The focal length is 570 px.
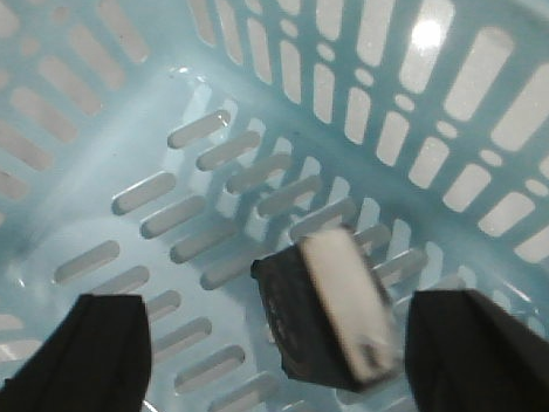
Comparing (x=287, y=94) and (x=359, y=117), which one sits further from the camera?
(x=287, y=94)

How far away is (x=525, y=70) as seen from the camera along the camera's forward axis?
167 mm

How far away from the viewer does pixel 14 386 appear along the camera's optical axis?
87 mm

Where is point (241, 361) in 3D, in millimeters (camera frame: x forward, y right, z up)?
(293, -16, -77)

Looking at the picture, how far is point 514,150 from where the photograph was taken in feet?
0.667

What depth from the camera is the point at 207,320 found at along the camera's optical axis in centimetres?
29.9

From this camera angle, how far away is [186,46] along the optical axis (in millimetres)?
313

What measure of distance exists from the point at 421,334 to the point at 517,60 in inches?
3.79

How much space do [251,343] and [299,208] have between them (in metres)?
0.073

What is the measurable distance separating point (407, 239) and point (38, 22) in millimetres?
202

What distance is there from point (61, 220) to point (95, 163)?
3.6 centimetres

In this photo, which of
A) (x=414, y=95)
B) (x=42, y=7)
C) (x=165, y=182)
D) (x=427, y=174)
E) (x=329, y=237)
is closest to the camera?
(x=329, y=237)

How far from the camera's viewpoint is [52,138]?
0.291 m

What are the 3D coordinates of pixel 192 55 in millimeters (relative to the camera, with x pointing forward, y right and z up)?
(319, -46, 84)

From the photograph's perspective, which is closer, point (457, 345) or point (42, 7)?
point (457, 345)

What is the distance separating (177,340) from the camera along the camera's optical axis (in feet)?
0.978

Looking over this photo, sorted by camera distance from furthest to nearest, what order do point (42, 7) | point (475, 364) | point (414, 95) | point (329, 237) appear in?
point (42, 7) > point (414, 95) > point (329, 237) > point (475, 364)

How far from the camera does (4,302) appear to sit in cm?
29.8

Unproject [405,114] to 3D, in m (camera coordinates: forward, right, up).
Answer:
(0.233, 0.053, 0.037)

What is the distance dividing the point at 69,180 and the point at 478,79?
0.221 m

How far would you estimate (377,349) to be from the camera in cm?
18.0

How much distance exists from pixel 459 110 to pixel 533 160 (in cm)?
3.0

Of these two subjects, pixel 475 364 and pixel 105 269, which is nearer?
pixel 475 364
